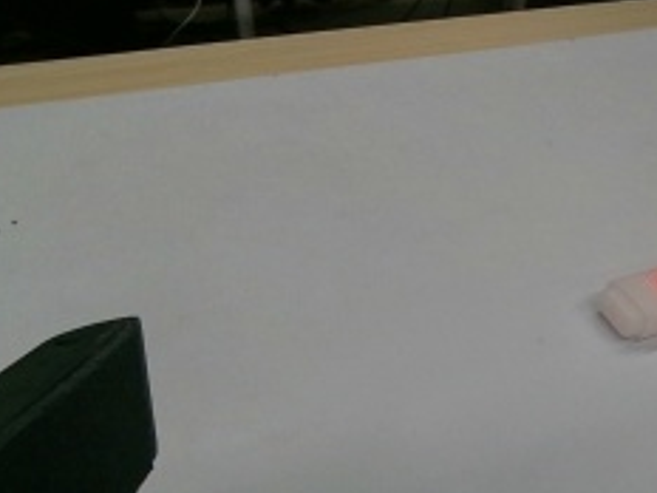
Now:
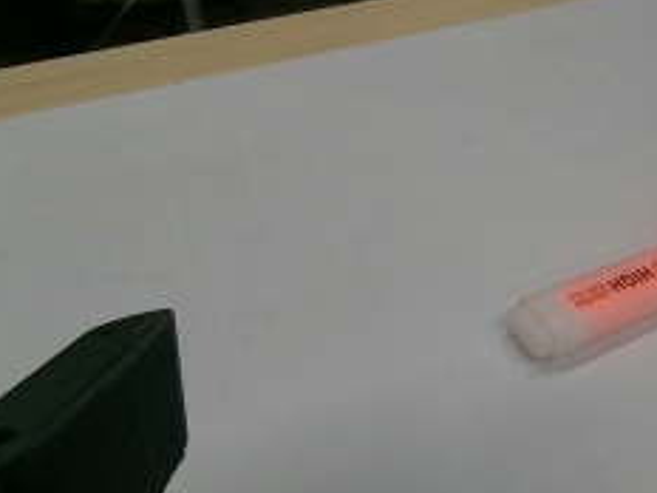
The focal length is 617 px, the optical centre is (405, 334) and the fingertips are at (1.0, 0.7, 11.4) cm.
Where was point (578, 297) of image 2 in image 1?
out of view
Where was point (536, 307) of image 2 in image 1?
[626, 289]
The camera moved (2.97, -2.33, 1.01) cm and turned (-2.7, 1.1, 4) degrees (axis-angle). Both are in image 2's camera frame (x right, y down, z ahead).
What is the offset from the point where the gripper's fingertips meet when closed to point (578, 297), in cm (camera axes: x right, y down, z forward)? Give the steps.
Match in image 1: out of view, so can't triangulate
Estimated depth ≈ 22.0 cm
Right of the camera = (x − centre x) × depth ÷ focal length = (578 − 405) × 22.0 ÷ 617 = 6.2 cm
Down from the camera = (y − centre y) × depth ÷ focal length = (297 − 334) × 22.0 ÷ 617 = -1.3 cm
From the fingertips = (right, down, depth) − fingertips = (6.2, -1.3, 22.0) − (1.0, 0.7, 11.4) = (5.2, -2.0, 10.6) cm
Would closing now pinch that exact spot? no
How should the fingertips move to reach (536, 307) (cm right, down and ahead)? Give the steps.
Match in image 1: (626, 289)
Lens distortion: small
Corrected for the turn = (626, 289) rotated by (2.7, -1.1, -4) degrees = (609, 245)
Disparity in x = 609 − 536 = 73 px
Pixels from centre = 609 − 405 = 204 px
Depth = (focal length × move right − pixels from centre × move ahead) ÷ disparity = (617 × 2.97 − 204 × 1.01) ÷ 73 = (1832.49 − 206.04) ÷ 73 = 1626.45 ÷ 73 = 22.3 cm
Right of the camera = (x − centre x) × depth ÷ focal length = (536 − 405) × 22.3 ÷ 617 = 4.7 cm
Down from the camera = (y − centre y) × depth ÷ focal length = (307 − 334) × 22.3 ÷ 617 = -1.0 cm
From the fingertips = (right, down, depth) − fingertips = (4.7, -1.0, 22.3) − (1.0, 0.7, 11.4) = (3.7, -1.7, 10.9) cm
Would closing now pinch that exact spot? no
